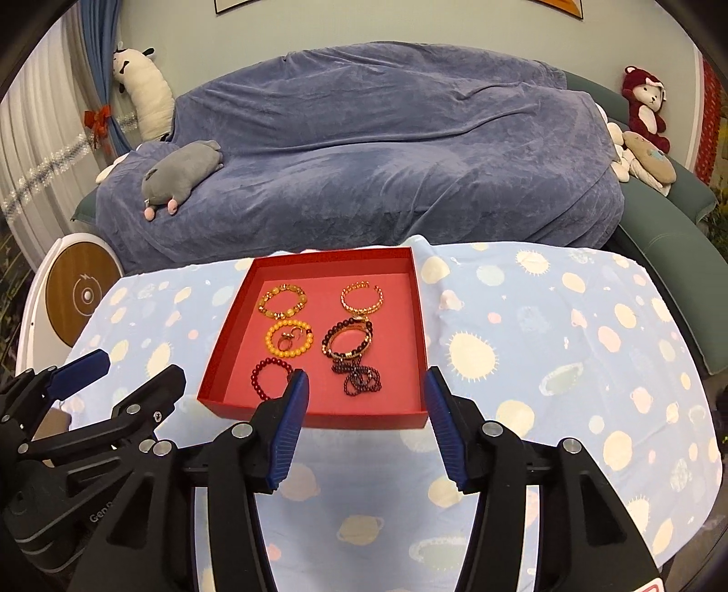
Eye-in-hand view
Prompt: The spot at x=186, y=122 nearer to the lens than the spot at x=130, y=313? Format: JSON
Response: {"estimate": false}

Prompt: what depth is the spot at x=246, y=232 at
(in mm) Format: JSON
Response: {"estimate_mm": 872}

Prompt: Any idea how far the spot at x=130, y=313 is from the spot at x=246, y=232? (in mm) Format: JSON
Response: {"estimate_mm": 522}

